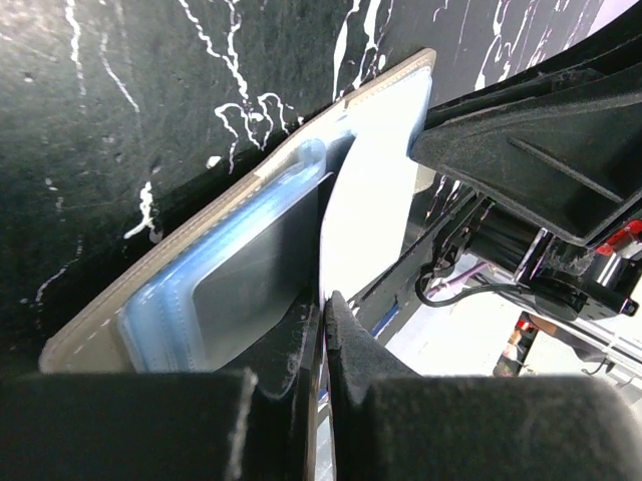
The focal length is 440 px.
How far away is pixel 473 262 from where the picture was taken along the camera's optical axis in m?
0.467

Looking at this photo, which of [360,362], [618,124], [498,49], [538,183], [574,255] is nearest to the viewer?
[360,362]

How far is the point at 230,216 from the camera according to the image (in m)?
0.101

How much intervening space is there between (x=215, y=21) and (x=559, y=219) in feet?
0.506

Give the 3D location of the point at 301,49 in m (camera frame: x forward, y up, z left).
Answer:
(0.105, 0.046, 0.005)

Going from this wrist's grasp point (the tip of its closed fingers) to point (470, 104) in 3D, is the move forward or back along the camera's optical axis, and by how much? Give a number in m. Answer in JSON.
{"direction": "forward", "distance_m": 0.022}

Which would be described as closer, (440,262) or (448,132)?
(448,132)

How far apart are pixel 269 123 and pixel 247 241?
0.099 feet

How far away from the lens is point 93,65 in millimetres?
67

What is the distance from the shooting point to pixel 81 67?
6.6 centimetres

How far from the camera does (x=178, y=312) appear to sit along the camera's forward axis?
0.312 feet

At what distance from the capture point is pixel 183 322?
9.8 cm

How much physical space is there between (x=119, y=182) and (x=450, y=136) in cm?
12.5

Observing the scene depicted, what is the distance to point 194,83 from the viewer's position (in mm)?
84

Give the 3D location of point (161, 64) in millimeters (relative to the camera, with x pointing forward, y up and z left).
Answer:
(76, 31, 28)

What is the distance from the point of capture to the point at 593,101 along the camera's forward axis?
14.2cm

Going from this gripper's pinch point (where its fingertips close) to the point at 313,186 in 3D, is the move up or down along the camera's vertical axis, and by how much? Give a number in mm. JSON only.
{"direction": "up", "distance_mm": 34}

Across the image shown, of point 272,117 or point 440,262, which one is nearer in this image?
point 272,117

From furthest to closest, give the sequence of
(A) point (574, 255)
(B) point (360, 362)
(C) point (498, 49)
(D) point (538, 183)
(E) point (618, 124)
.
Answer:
(A) point (574, 255) → (C) point (498, 49) → (D) point (538, 183) → (E) point (618, 124) → (B) point (360, 362)

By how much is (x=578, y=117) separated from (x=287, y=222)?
0.111m

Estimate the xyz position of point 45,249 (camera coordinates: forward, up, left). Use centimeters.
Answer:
(7.5, -0.1, 4.8)

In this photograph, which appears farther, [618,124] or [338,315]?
[618,124]

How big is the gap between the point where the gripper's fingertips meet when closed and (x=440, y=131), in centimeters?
7.9

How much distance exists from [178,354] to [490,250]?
0.372 metres

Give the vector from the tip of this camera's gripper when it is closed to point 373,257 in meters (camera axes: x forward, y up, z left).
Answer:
(0.046, 0.012, -0.024)

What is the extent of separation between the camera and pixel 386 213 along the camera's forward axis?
0.186m
